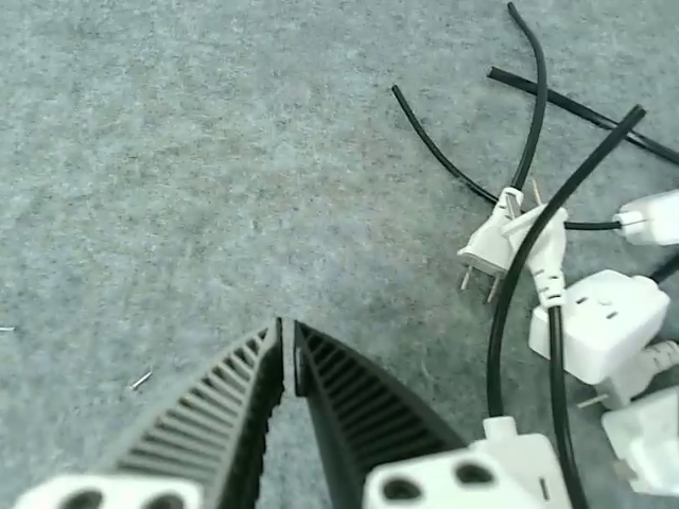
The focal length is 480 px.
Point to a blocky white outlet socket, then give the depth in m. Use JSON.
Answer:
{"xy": [601, 317], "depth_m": 0.144}

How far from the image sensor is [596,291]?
151 millimetres

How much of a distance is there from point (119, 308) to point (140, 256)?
18 mm

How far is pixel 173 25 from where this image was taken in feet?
0.616

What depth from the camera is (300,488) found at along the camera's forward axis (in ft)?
0.482

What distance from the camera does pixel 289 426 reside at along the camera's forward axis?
5.98 inches

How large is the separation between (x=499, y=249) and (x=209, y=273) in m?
0.099

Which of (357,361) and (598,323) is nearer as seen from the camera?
(357,361)

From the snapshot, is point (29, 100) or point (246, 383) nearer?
point (246, 383)

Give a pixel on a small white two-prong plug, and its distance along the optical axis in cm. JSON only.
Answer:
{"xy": [485, 243], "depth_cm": 16.6}

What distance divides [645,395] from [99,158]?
0.668 ft

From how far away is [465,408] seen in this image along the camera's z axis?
0.161 m

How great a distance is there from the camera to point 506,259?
0.538 ft

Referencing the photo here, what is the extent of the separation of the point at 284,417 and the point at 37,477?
7.4 cm

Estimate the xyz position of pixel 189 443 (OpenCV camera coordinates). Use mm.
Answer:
(-24, 33, 82)

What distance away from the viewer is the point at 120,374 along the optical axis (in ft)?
0.495

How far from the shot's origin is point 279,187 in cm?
17.5

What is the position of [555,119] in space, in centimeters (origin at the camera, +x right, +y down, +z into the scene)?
(8.8, -5.1, 19.0)
